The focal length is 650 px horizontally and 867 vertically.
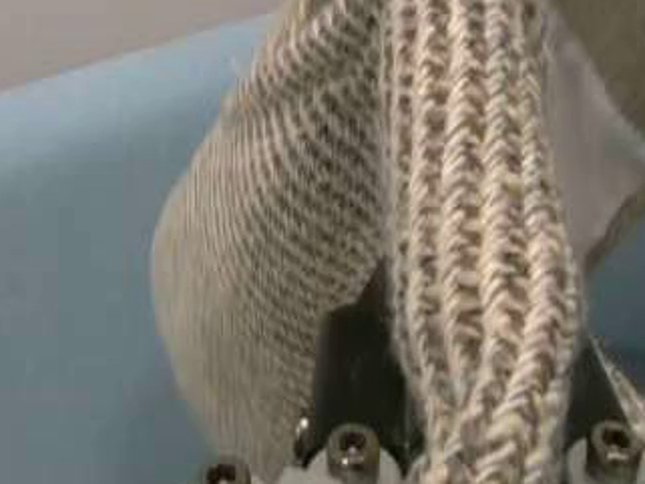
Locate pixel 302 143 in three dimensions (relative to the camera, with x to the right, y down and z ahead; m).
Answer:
(-0.004, -0.017, 0.159)

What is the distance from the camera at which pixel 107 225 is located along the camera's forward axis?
1.716 ft

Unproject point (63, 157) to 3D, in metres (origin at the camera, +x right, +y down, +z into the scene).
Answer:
(-0.190, -0.046, 0.502)

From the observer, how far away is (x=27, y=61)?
2.005 ft

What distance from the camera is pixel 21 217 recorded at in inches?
19.02

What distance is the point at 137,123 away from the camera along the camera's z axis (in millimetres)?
537

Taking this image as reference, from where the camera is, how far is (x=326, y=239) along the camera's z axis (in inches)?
6.39

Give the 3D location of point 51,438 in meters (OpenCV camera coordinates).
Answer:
(-0.207, 0.114, 0.509)

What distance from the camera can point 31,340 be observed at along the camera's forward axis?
1.618 ft

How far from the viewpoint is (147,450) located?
0.56 meters

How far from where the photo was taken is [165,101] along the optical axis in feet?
1.82

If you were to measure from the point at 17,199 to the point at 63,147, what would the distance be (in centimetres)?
4.4

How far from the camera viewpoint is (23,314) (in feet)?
1.60
